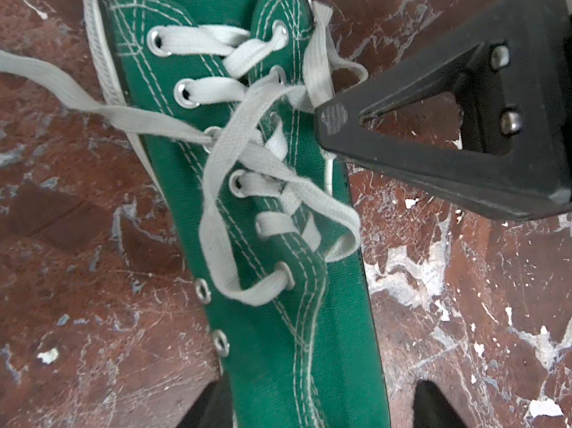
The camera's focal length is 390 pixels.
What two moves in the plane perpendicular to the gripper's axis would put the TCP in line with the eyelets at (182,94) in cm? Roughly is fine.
left: 5 cm, up: 5 cm
